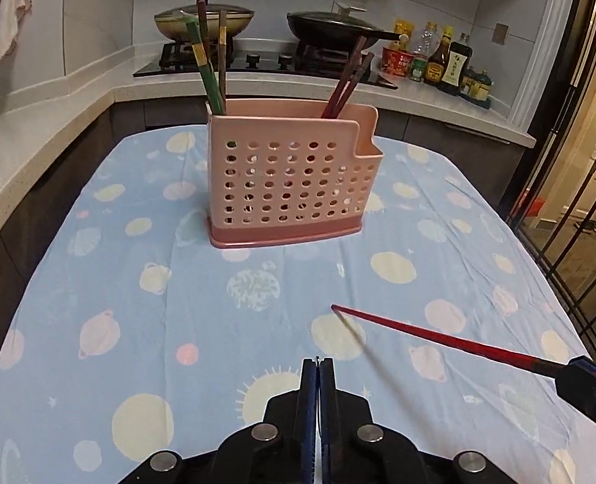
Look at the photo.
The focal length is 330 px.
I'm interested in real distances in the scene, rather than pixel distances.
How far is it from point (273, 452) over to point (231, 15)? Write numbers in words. One hundred four centimetres.
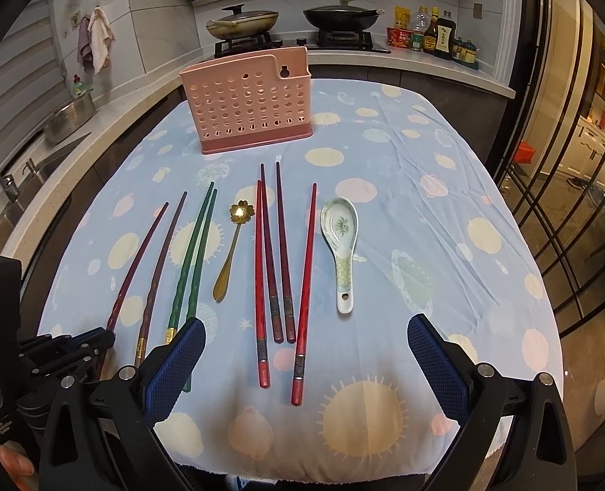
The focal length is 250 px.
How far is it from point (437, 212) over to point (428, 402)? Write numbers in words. Twenty-one centimetres.
